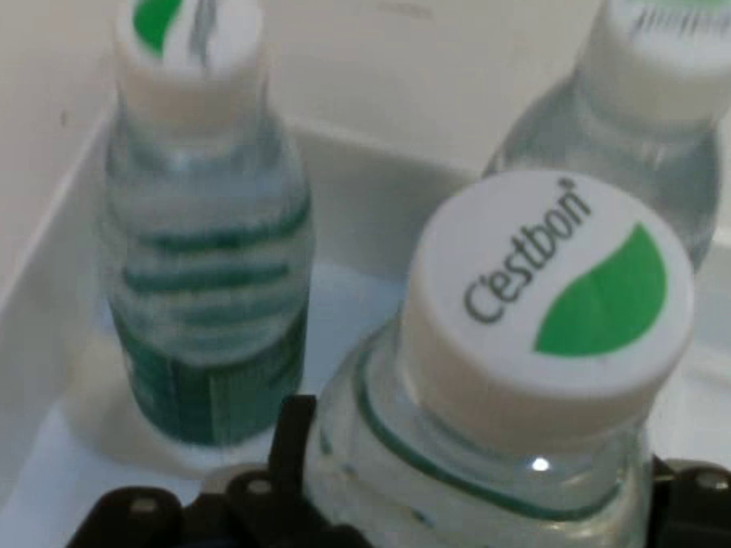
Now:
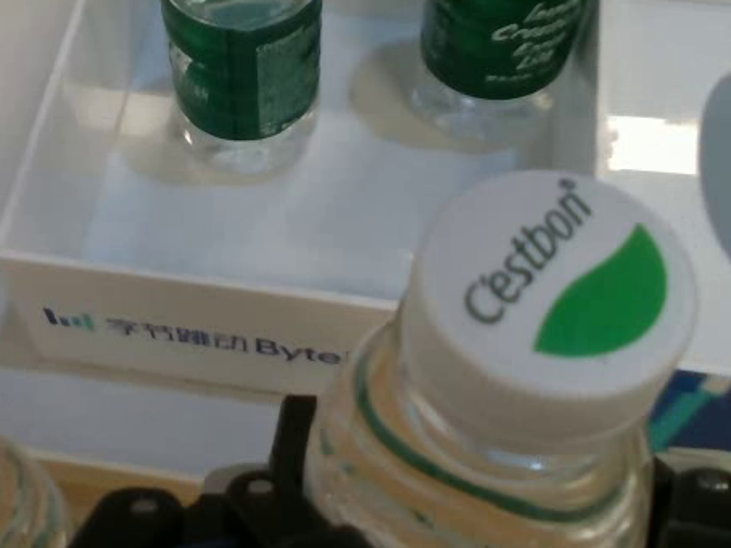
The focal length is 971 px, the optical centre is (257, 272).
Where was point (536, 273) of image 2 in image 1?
moved
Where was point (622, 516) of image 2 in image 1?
moved
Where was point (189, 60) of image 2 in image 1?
[134, 364]
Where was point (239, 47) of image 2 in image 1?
[187, 374]
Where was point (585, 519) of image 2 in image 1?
moved
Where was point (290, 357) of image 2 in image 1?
out of view
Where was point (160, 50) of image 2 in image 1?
hidden
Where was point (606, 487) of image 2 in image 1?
moved
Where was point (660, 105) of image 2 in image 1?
hidden
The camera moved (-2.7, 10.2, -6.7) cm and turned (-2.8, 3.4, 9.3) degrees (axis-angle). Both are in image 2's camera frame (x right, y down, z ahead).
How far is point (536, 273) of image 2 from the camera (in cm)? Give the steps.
In image 1: it moved, so can't triangulate
Depth ≈ 11.8 cm
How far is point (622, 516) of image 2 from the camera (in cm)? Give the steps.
In image 1: it moved, so can't triangulate
Depth ≈ 13.3 cm
